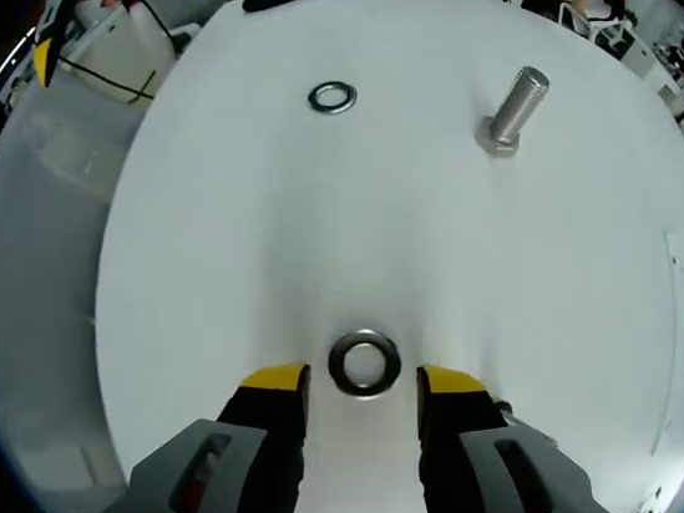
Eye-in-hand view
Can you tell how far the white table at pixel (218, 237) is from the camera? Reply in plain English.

In camera coordinates, the white table at pixel (218, 237) has a depth of 0.14 m.

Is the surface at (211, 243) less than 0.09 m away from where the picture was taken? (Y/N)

N.

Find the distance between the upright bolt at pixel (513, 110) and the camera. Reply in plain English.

Relative to the camera, the upright bolt at pixel (513, 110) sits at a depth of 0.11 m.

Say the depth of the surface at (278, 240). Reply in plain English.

In this image, the depth of the surface at (278, 240) is roughly 0.14 m.

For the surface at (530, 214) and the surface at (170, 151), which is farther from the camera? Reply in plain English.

Ranking the surface at (530, 214) and the surface at (170, 151) by depth, the farther comes out as the surface at (170, 151).

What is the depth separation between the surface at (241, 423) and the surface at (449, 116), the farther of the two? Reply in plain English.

From the camera, the surface at (449, 116) is more distant than the surface at (241, 423) by 0.09 m.

